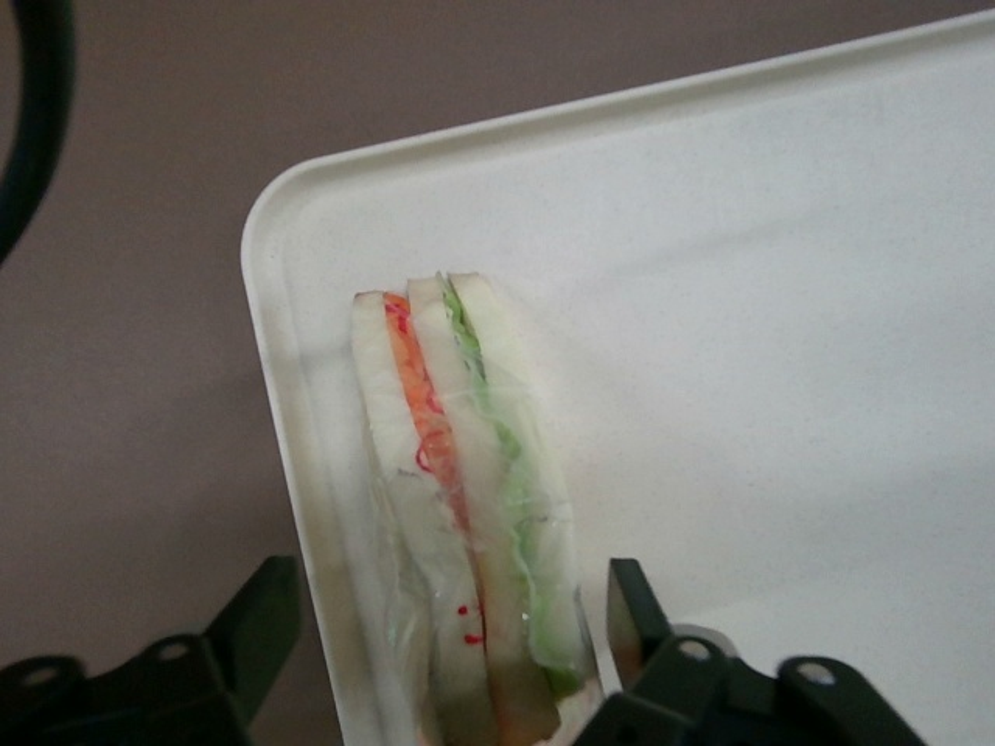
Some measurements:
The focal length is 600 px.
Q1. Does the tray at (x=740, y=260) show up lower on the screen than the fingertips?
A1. No.

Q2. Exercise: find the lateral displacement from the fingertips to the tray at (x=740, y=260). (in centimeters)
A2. Approximately 9.8 centimeters right.

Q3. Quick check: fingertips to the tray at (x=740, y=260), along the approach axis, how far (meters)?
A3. The tray at (x=740, y=260) is 0.066 meters ahead.

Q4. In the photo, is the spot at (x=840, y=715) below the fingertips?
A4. Yes.

